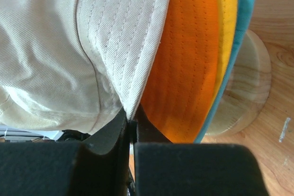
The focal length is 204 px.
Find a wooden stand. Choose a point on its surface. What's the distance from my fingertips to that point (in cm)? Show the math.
Where the fingertips would meet: at (133, 108), depth ≈ 14.9 cm
Wooden stand: at (246, 91), depth ≈ 22.2 cm
Ahead = object depth - fingertip depth = 22.2 - 14.9 = 7.3 cm
Right of the fingertips ≈ 12.0 cm
Down from the fingertips ≈ -0.8 cm
Total distance = √(ahead² + right² + down²) = √(7.3² + 12.0² + (-0.8)²) = 14.1 cm
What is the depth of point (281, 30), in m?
0.216
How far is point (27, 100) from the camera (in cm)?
14.4
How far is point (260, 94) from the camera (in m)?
0.216
